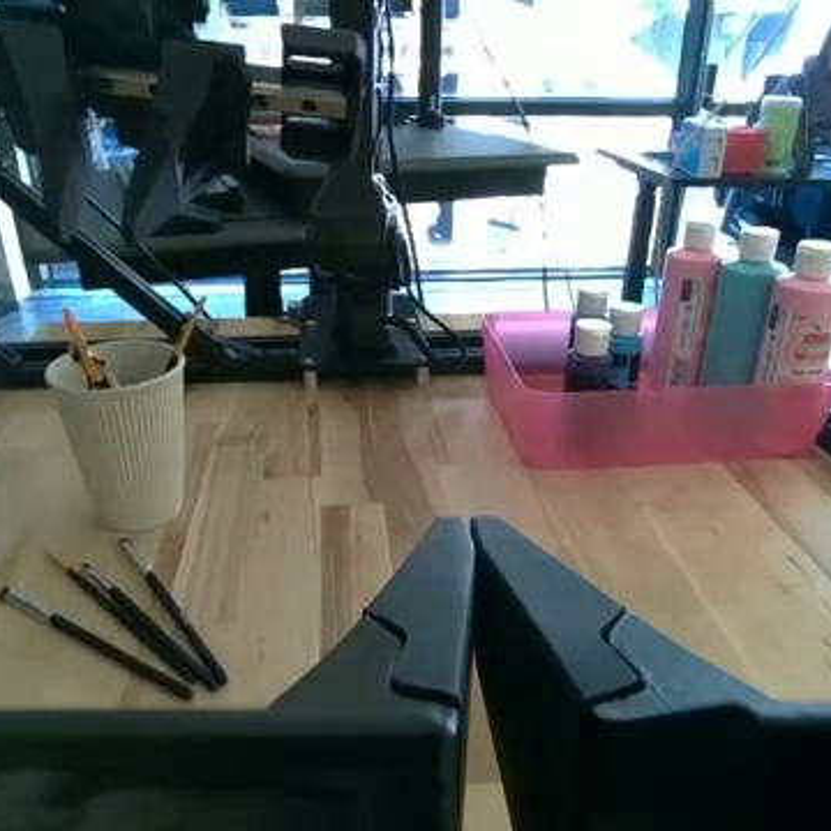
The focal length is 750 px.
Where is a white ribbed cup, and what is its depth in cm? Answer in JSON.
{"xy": [125, 418], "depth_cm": 44.7}
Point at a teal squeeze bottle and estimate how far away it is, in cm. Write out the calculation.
Pixel: (746, 278)
Endpoints: (714, 301), (768, 314)
Span in pixels = sqrt((768 - 714)**2 + (314 - 301)**2) = 56 px
True span ~ 4.1 cm
Distance from the camera = focal length * true span / span in pixels = 750 * 4.1 / 56 = 54.9 cm
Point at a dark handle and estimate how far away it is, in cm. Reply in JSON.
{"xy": [84, 635], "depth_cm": 40.0}
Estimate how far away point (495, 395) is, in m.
0.67
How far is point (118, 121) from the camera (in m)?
0.30
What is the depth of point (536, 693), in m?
0.07
